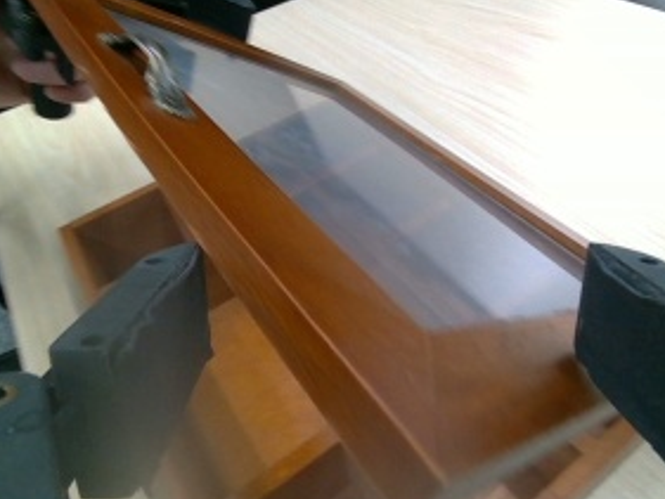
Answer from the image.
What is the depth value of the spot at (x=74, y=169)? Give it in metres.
roughly 0.429m
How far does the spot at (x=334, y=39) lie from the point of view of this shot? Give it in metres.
roughly 0.528m
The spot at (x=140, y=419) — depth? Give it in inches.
roughly 2.9in
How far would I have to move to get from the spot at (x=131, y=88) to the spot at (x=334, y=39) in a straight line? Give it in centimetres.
roughly 42.3cm
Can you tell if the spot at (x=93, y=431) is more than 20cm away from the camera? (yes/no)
no
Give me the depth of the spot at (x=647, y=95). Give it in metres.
roughly 0.390m
